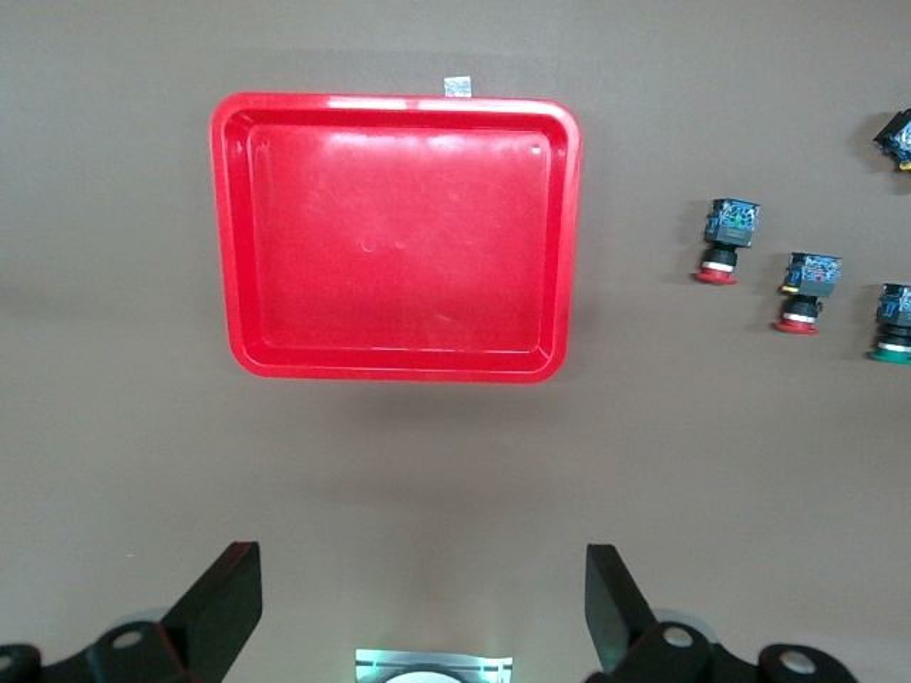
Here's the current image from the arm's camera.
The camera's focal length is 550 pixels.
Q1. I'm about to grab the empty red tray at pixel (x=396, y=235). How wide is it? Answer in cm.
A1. 32.8

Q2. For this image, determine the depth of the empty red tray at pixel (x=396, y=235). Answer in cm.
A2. 53.6

